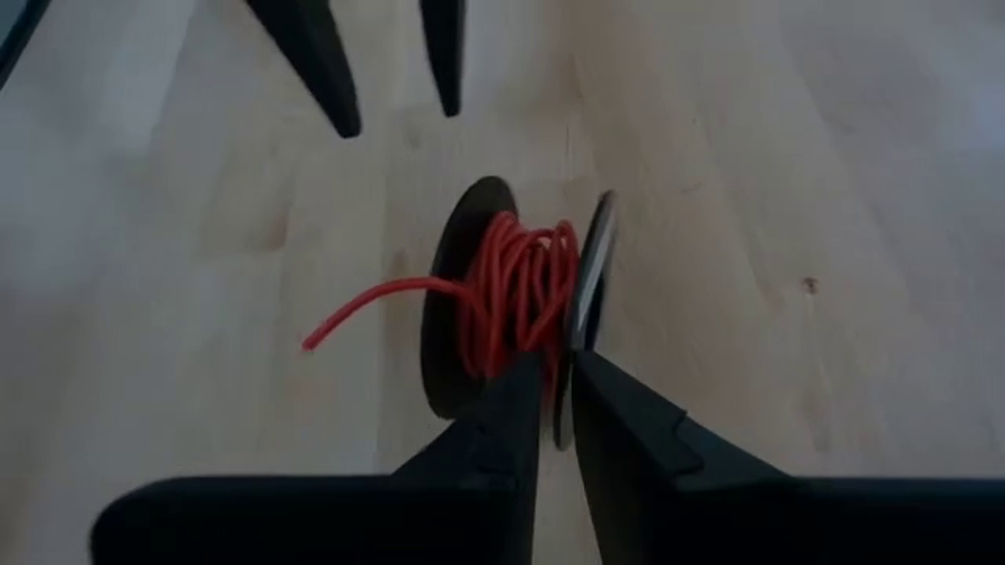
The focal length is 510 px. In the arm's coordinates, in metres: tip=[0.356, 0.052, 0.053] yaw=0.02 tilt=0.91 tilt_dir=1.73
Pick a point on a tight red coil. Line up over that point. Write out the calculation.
Tight red coil: pixel (514, 289)
Spot straight below the gripper: (573, 436)
Error right in the picture ≈ -0.010 m
Error up in the picture ≈ 0.024 m
Picture right, in the arm's axes = (cos(yaw), sin(yaw)) = (cos(0.02), sin(0.02)) = (1.000, 0.020)
Picture up, in the arm's axes = (-sin(yaw), cos(yaw)) = (-0.020, 1.000)
Move = error right × picture right + error up × picture up = -0.010 × (1.000, 0.020) + 0.024 × (-0.020, 1.000) = (-0.010, 0.024) m
New position = tip + move = (0.356, 0.052) + (-0.010, 0.024) = (0.346, 0.076) m
Distance to move = √((-0.010)² + 0.024²) = 0.026 m
Already lined up (within 0.02 m)? 0.026 ≥ 0.02, so no
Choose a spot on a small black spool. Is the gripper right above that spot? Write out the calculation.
Small black spool: pixel (451, 386)
Spot straight below the gripper: (573, 436)
Error right in the picture ≈ -0.028 m
Error up in the picture ≈ 0.005 m
Picture right, in the arm's axes = (cos(yaw), sin(yaw)) = (cos(0.02), sin(0.02)) = (1.000, 0.020)
Picture up, in the arm's axes = (-sin(yaw), cos(yaw)) = (-0.020, 1.000)
Move = error right × picture right + error up × picture up = -0.028 × (1.000, 0.020) + 0.005 × (-0.020, 1.000) = (-0.028, 0.004) m
New position = tip + move = (0.356, 0.052) + (-0.028, 0.004) = (0.328, 0.056) m
Distance to move = √((-0.028)² + 0.004²) = 0.028 m
Lined up (within 0.02 m)? 0.028 ≥ 0.02, so no
